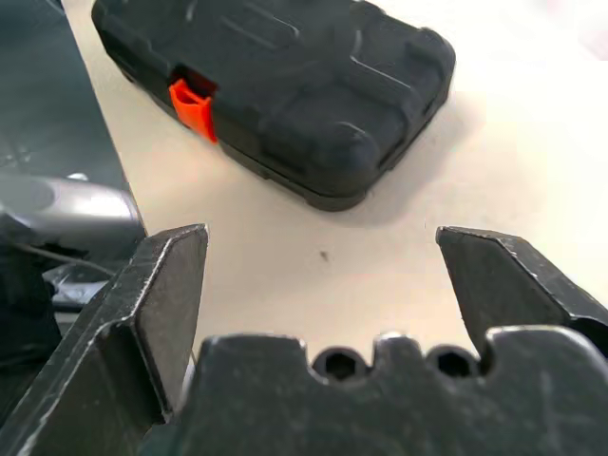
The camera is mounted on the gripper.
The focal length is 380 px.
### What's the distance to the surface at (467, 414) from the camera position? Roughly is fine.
about 2 in

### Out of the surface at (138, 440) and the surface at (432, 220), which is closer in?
the surface at (138, 440)

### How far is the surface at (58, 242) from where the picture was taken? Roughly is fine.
about 16 in

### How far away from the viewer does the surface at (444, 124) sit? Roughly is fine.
about 10 in

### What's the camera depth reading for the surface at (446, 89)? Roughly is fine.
about 10 in

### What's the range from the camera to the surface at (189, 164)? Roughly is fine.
about 10 in

